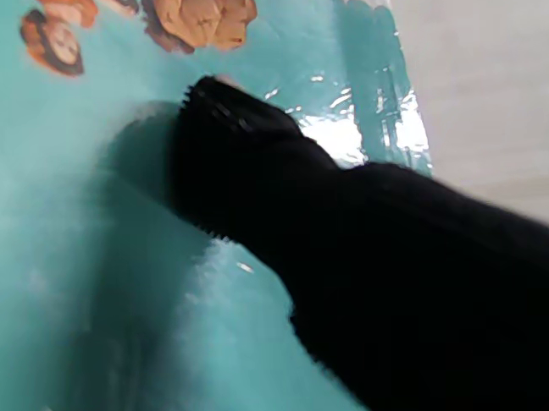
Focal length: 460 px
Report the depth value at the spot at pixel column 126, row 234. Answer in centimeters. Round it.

That's 9 cm.

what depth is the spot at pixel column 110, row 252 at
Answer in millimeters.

The depth is 88 mm.

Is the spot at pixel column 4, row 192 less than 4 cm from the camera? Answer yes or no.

no

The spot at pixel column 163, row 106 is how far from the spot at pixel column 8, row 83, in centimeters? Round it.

Close to 4 cm.

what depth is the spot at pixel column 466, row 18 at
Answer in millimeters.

Roughly 621 mm from the viewpoint.

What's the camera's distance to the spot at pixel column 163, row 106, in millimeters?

Somewhere near 106 mm.

